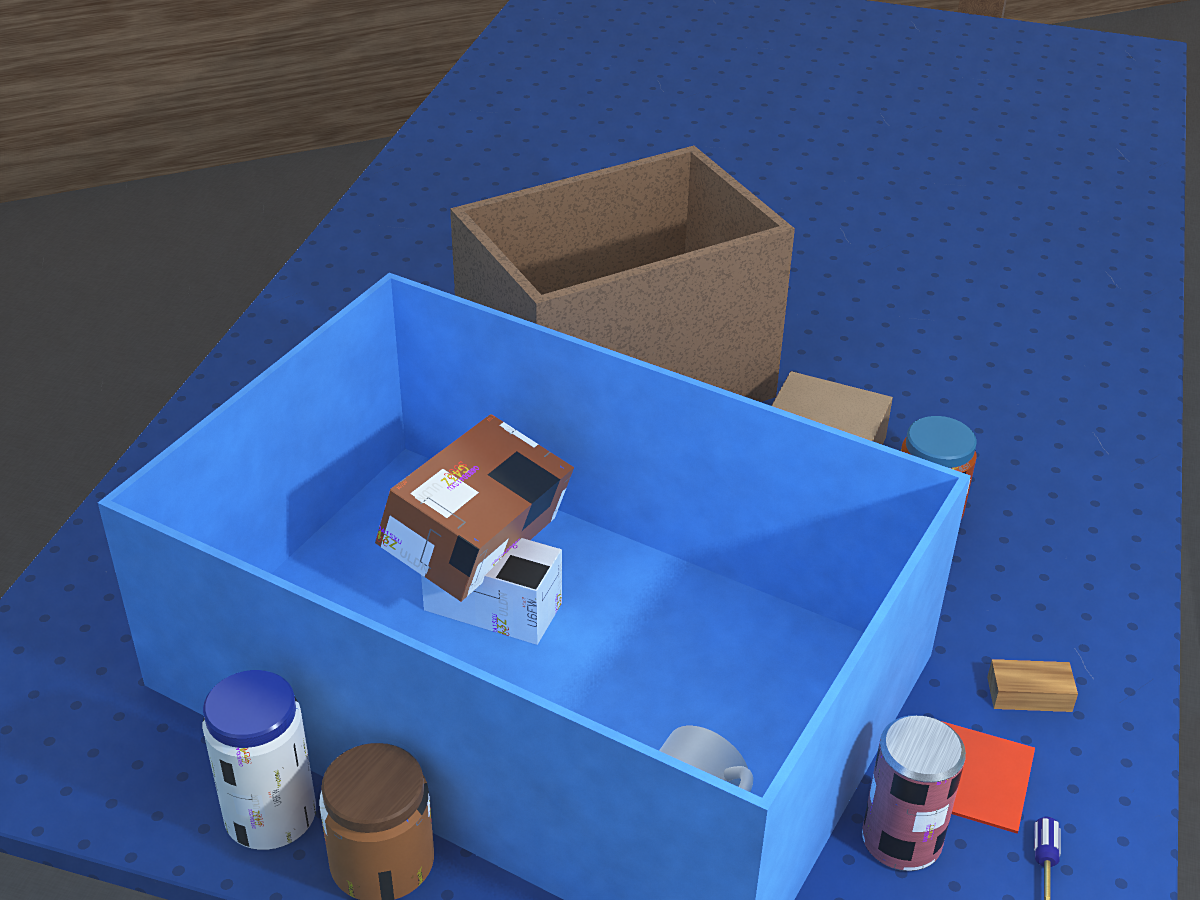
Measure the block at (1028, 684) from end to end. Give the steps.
True size ≈ 7.6 cm
Opposite edges: (989, 683), (1075, 687)
Apparent size = √((1075 - 989)² + (687 - 683)²) = 86 px
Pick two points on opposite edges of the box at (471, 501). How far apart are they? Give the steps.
True size ≈ 10.9 cm
Opposite edges: (432, 457), (511, 546)
Apparent size = √((511 - 432)² + (546 - 457)²) = 119 px
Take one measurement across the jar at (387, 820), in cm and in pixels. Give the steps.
True size ≈ 8.2 cm
Opposite edges: (323, 828), (430, 816)
Apparent size = √((430 - 323)² + (828 - 816)²) = 108 px
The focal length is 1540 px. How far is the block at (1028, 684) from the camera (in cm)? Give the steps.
Distance from the camera = focal length × true size / apparent size = 1540 × 7.6 / 86 = 136.1 cm
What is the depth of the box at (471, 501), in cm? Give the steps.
Distance from the camera = focal length × true size / apparent size = 1540 × 10.9 / 119 = 141.1 cm
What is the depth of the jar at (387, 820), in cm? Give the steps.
Distance from the camera = focal length × true size / apparent size = 1540 × 8.2 / 108 = 116.9 cm
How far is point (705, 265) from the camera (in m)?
1.563
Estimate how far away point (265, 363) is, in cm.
177.0
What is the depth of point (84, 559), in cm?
151.5
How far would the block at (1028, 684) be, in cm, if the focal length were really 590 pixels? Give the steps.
Distance from the camera = focal length × true size / apparent size = 590 × 7.6 / 86 = 52.1 cm
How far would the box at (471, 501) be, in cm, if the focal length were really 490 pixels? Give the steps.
Distance from the camera = focal length × true size / apparent size = 490 × 10.9 / 119 = 44.9 cm
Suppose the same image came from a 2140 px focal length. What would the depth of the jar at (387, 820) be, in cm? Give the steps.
Distance from the camera = focal length × true size / apparent size = 2140 × 8.2 / 108 = 162.5 cm
